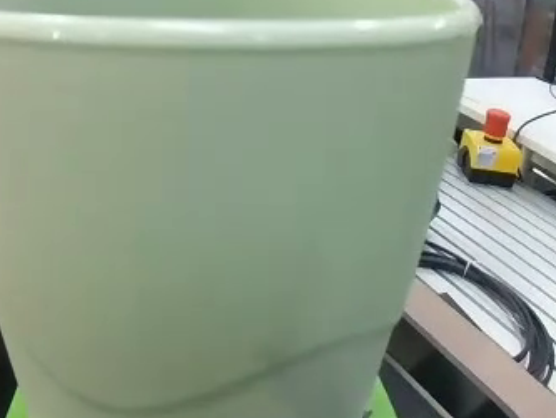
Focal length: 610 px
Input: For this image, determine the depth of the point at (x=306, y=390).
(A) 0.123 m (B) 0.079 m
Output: (B)
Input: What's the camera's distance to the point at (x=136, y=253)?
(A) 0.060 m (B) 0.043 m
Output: (A)
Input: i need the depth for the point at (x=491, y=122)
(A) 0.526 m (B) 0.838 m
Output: (B)
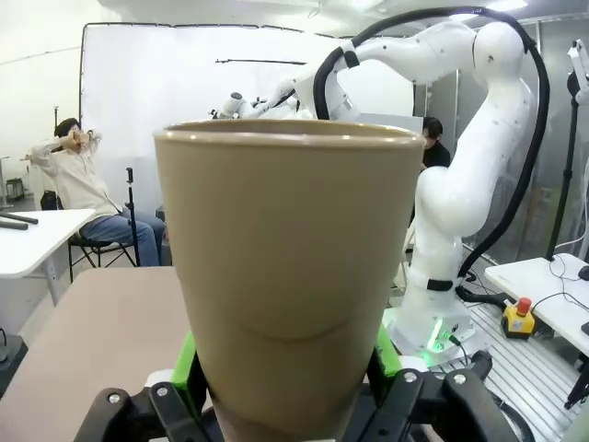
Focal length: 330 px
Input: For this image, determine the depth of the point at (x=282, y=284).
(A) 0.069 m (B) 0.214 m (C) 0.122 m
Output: (A)
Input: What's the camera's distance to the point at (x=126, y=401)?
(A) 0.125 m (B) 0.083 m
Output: (B)
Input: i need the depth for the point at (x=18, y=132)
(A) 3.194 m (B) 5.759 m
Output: (A)
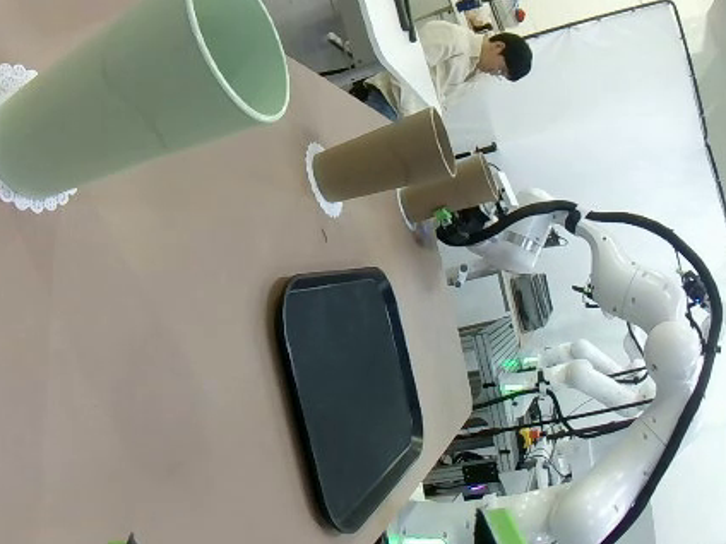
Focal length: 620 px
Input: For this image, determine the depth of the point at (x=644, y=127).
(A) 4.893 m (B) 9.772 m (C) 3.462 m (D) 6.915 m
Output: (C)
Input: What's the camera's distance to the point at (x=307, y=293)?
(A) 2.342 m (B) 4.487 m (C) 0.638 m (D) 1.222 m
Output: (C)
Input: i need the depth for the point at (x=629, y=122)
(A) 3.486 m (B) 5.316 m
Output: (A)
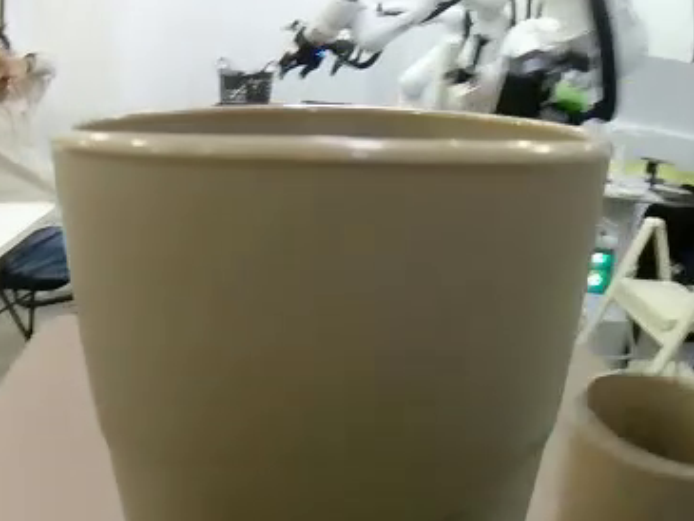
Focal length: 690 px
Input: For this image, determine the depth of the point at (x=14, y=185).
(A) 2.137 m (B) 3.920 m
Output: (A)
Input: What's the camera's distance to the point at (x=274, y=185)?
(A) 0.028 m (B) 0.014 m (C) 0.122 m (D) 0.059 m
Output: (D)
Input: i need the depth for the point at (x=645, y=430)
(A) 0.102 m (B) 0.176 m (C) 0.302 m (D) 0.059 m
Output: (C)
